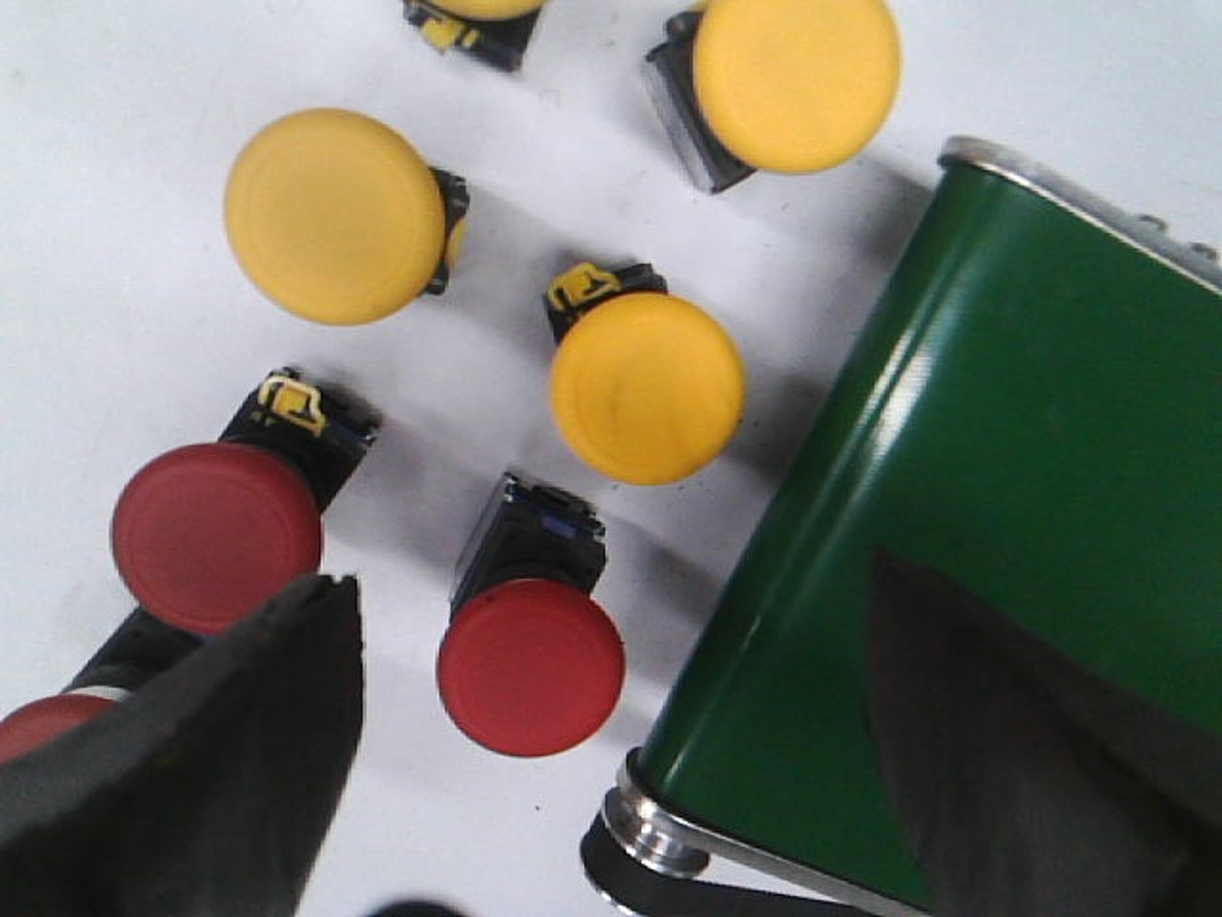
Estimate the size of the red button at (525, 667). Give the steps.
True size ≈ 3.7 cm
Opposite edges: (438, 667), (623, 667)
Apparent size = 623 − 438 = 185 px
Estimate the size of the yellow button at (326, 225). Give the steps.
True size ≈ 3.7 cm
Opposite edges: (263, 289), (407, 145)
Apparent size = √((407 − 263)² + (289 − 145)²) = 204 px
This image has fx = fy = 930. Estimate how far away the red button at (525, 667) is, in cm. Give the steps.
Distance = focal length × true size / apparent size = 930 × 3.7 / 185 = 18.6 cm
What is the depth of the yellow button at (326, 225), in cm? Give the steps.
Distance = focal length × true size / apparent size = 930 × 3.7 / 204 = 16.9 cm
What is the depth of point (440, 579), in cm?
26.3
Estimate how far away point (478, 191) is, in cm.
24.2
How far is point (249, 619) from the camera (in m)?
0.098
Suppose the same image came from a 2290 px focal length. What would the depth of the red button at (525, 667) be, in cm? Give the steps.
Distance = focal length × true size / apparent size = 2290 × 3.7 / 185 = 45.8 cm
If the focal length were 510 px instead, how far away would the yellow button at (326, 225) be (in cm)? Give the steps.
Distance = focal length × true size / apparent size = 510 × 3.7 / 204 = 9.2 cm
